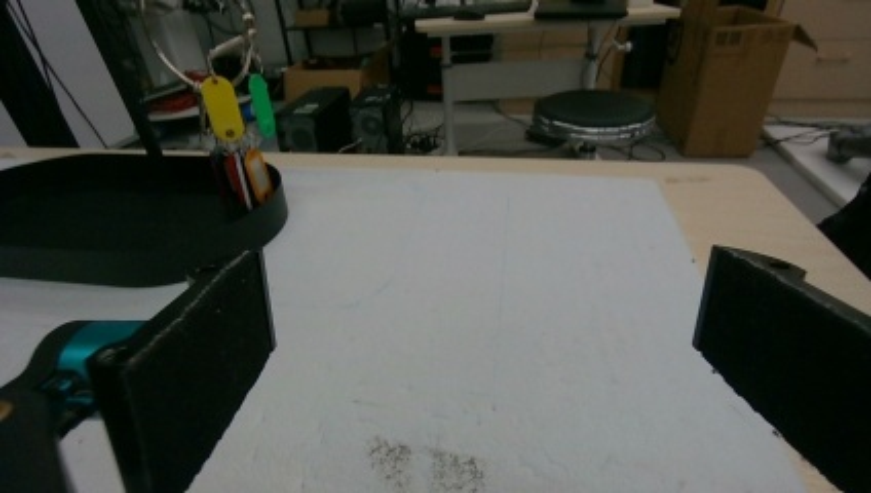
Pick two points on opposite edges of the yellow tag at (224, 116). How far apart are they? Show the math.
Actual span ≈ 4.8 cm
Opposite edges: (213, 76), (232, 141)
Span in pixels = √((232 - 213)² + (141 - 76)²) = 68 px
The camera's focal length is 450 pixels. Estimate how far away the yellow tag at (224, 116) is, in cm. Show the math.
Depth = focal length × actual span / span in pixels = 450 × 4.8 / 68 = 31.8 cm
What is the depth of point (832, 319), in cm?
6.3
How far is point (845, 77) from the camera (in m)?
2.135
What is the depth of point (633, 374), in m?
0.221
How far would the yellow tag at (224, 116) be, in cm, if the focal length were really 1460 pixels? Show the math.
Depth = focal length × actual span / span in pixels = 1460 × 4.8 / 68 = 103.1 cm
